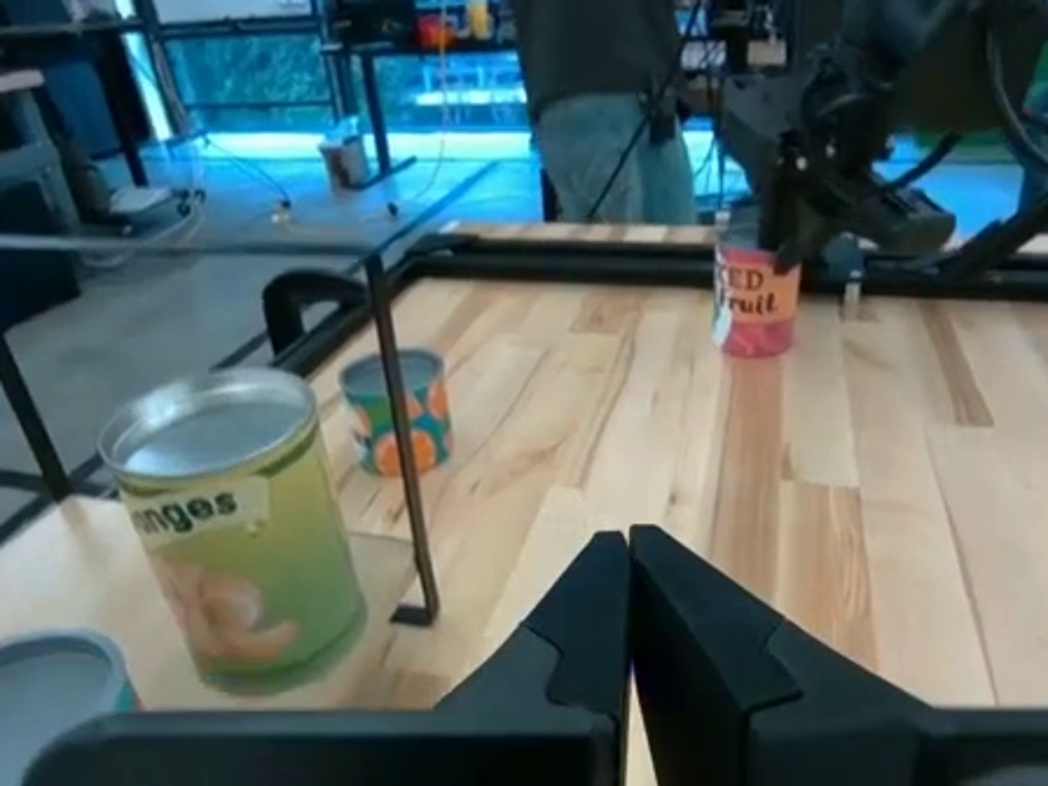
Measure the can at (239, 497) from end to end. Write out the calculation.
Actual span ≈ 11.4 cm
Opposite edges: (187, 380), (319, 673)
Apparent span = √((319 − 187)² + (673 − 380)²) = 321 px
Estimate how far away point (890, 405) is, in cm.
50.2
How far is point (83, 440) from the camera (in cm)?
226.0
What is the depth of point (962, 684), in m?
0.309
